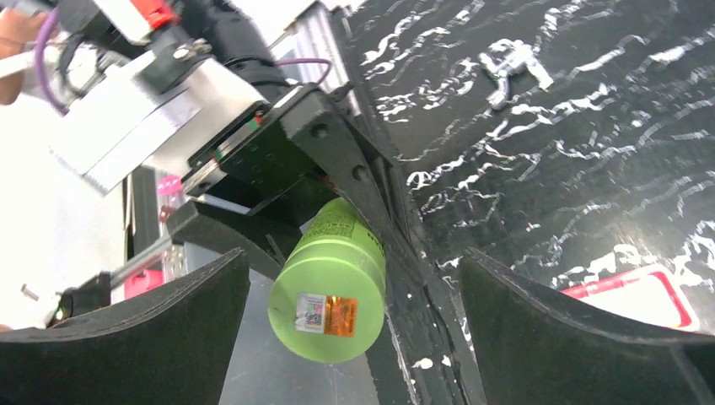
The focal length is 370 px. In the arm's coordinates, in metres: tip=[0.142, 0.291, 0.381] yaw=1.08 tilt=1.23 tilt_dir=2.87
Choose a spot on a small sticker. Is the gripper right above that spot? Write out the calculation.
Small sticker: at (325, 314)
Spot straight below the gripper: (362, 255)
Offset right in the picture ≈ -0.015 m
Offset up in the picture ≈ -0.024 m
Picture right, in the arm's axes = (cos(yaw), sin(yaw)) = (cos(1.08), sin(1.08)) = (0.471, 0.882)
Picture up, in the arm's axes = (-sin(yaw), cos(yaw)) = (-0.882, 0.471)
Move = offset right × picture right + offset up × picture up = -0.015 × (0.471, 0.882) + (-0.024) × (-0.882, 0.471) = (0.014, -0.025) m
New position = tip + move = (0.142, 0.291) + (0.014, -0.025) = (0.156, 0.266) m
Distance to move = √(0.014² + (-0.025)²) = 0.029 m
Lined up (within 0.02 m)? 0.029 ≥ 0.02, so no
